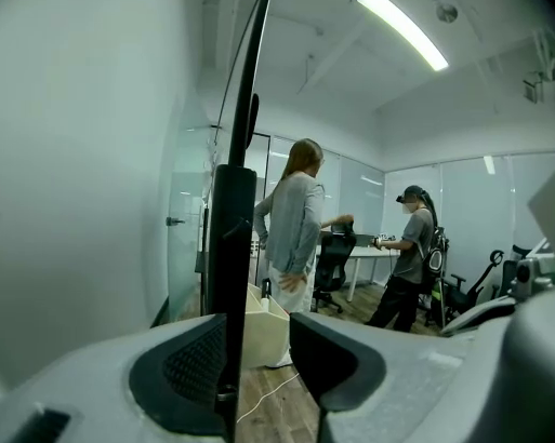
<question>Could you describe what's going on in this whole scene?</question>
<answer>Two people are standing in a room with pale walls and frosted glass panels, one with long hair and a hand on the hip, the other in a dark cap holding something. Around them are a white desk, black office chairs and a cream-coloured bin or box on a wood-look floor. Dark gripper jaws stick into the view from the bottom.</answer>
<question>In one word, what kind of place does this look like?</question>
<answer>Office</answer>
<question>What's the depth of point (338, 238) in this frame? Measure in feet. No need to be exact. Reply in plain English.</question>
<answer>6 ft, roughly.</answer>
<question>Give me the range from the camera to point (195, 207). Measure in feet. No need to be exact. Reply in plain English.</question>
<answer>It's roughly 6 ft from the lens.</answer>
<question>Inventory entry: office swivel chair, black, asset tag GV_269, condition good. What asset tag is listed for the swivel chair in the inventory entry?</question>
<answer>The listed asset tag is GV_269.</answer>
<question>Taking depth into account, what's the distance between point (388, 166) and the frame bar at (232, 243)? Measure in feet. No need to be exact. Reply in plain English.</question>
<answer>Straight line: 13 ft.</answer>
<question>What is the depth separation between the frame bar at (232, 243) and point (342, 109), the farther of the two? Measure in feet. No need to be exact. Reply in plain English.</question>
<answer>9 ft farther.</answer>
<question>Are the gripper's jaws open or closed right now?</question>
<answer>They are open.</answer>
